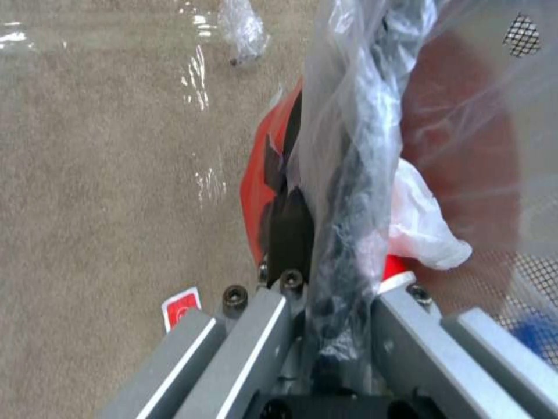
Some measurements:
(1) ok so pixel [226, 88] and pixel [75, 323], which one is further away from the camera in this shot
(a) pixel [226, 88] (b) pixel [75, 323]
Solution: a
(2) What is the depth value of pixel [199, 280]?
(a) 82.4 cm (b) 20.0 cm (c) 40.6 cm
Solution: c
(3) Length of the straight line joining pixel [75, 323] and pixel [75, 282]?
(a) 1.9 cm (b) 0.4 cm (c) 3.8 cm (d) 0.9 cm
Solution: c
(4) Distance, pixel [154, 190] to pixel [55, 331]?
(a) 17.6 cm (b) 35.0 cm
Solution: a
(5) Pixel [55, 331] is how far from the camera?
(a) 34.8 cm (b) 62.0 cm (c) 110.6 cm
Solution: a
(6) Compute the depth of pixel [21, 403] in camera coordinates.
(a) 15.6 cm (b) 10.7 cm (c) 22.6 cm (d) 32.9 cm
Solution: d
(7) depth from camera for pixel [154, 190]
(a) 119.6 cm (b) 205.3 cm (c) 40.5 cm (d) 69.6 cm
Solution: c
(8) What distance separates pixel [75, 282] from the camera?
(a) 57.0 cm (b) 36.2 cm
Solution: b
